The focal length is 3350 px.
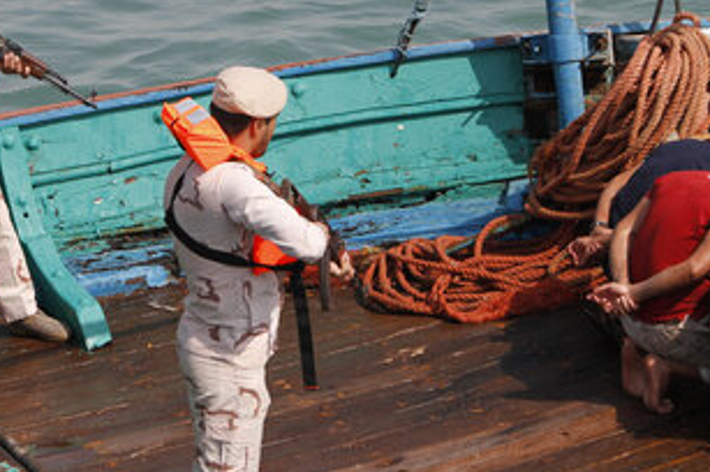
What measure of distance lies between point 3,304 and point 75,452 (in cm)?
185

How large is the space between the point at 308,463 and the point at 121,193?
3.65 m

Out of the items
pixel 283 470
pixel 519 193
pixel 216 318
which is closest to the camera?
pixel 216 318

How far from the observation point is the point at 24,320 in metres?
13.5

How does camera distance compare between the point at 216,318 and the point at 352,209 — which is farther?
the point at 352,209

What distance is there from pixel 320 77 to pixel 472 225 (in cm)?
101

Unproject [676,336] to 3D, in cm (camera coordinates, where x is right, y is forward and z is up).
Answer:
(114, 1189, -36)

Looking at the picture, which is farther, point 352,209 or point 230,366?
point 352,209

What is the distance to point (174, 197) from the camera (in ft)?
30.4

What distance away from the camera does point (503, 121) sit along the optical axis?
15977 millimetres

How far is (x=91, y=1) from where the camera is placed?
3101 cm

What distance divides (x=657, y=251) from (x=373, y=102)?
385 cm

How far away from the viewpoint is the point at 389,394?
41.3ft

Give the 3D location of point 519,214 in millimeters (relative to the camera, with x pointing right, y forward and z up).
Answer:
(743, 15153, 100)

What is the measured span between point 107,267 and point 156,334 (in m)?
1.10

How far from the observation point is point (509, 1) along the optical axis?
102ft

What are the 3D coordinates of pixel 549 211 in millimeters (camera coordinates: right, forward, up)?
(839, 14459, 105)

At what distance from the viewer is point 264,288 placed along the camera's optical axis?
9.34m

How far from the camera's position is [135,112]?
48.9ft

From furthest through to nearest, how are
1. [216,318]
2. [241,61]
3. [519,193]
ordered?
1. [241,61]
2. [519,193]
3. [216,318]

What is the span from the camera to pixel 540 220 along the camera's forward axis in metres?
15.1

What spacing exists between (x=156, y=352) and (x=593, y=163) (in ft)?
7.07
